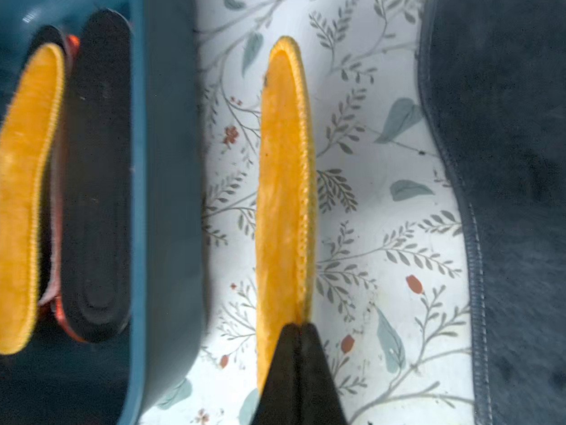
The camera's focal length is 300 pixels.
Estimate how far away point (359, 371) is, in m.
0.17
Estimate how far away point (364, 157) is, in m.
0.19
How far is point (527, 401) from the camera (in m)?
0.14
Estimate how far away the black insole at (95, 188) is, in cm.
21.8
